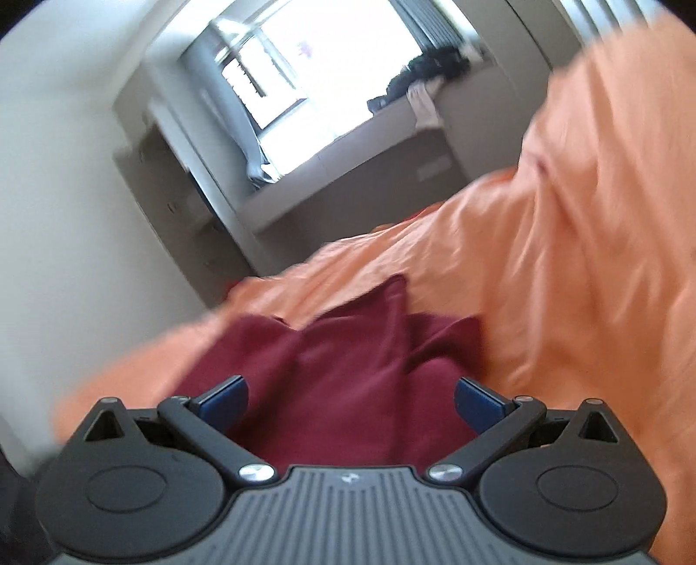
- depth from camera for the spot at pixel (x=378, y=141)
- 1.59 m
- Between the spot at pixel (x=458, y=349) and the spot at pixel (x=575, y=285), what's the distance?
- 0.10 m
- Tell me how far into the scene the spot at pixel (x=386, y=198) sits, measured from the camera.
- 2.25 m
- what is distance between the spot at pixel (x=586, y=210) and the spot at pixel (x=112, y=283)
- 2.22 m
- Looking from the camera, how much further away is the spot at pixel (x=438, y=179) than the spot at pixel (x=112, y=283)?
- 0.47 m
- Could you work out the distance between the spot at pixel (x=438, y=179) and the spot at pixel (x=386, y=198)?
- 0.41 m
